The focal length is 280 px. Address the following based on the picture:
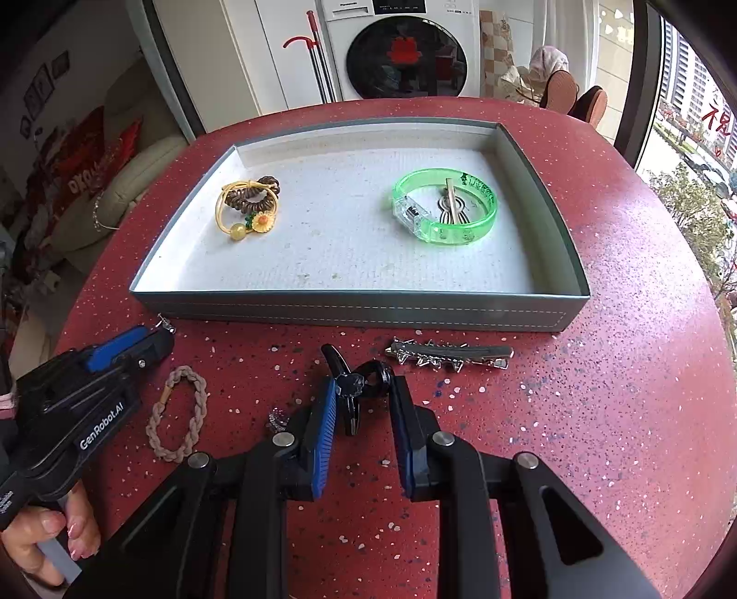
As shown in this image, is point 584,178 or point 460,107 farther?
point 460,107

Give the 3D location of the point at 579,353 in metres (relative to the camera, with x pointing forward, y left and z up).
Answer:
(0.126, -0.126, -0.022)

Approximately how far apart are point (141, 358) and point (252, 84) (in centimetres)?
106.5

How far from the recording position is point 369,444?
0.12m

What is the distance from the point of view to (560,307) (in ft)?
0.37

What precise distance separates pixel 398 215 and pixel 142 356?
0.19 m

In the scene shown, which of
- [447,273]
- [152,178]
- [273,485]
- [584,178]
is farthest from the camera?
[152,178]

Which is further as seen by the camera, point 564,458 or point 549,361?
point 549,361

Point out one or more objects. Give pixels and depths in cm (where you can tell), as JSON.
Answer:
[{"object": "yellow flower tie", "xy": [251, 221]}, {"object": "black hair clip", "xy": [359, 387], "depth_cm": 11.6}, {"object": "green bangle", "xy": [447, 207]}, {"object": "grey tray", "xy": [359, 311], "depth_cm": 13.8}, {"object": "braided beige bracelet", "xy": [177, 414]}, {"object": "spiked silver barrette", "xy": [449, 357], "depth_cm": 13.3}]

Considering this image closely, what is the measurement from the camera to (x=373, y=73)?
857 mm

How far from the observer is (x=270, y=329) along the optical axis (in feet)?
0.54

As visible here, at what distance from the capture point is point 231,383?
15.0 cm

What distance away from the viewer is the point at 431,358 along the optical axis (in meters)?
0.14

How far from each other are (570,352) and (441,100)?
41.1cm

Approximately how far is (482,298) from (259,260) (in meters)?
0.15

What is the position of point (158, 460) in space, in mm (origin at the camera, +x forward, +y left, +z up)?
(128, 129, -93)

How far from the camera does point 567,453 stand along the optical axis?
0.331ft

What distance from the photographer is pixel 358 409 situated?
0.12 meters
